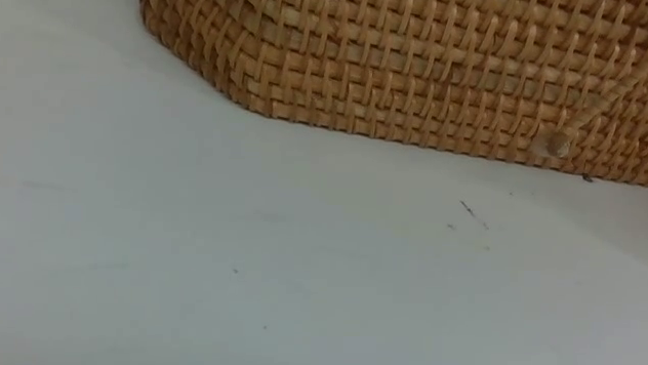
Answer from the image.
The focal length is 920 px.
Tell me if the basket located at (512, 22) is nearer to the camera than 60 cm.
Yes.
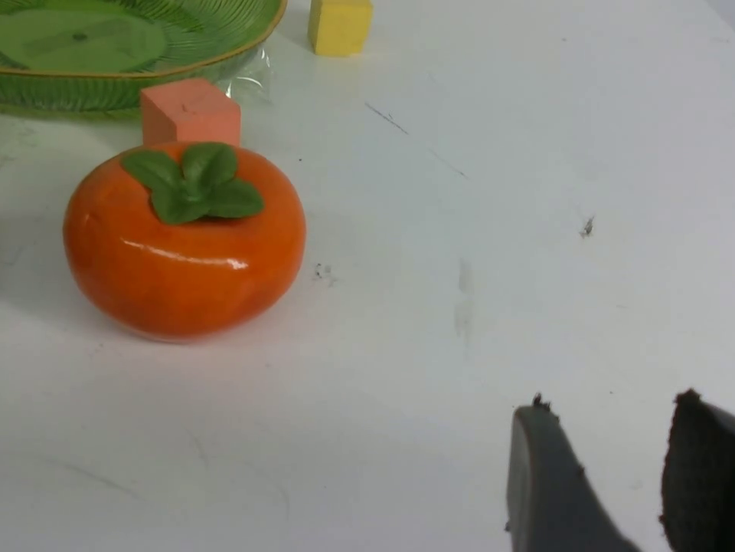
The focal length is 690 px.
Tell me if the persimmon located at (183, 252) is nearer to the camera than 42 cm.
Yes.
